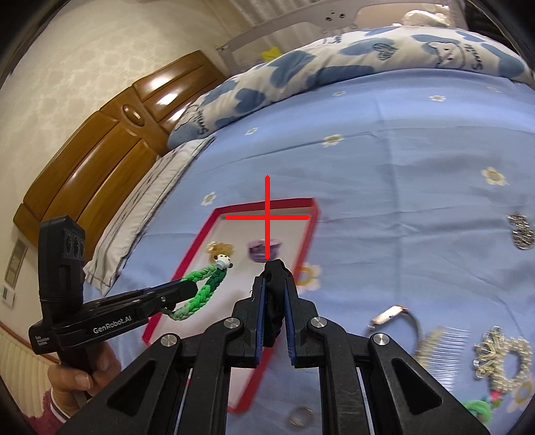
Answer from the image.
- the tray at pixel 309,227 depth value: 10.3 inches
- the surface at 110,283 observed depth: 18.8 inches
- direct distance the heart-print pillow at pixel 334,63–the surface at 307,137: 16.7 inches
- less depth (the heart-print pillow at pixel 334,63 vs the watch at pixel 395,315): The watch
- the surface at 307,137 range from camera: 17.7 inches
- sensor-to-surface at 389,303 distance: 6.8 inches
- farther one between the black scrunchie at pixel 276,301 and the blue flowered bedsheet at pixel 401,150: The blue flowered bedsheet
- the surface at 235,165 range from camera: 21.0 inches
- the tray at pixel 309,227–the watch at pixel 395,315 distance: 5.9 inches
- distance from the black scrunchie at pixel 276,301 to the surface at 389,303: 5.2 inches
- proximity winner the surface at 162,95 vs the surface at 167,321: The surface at 167,321
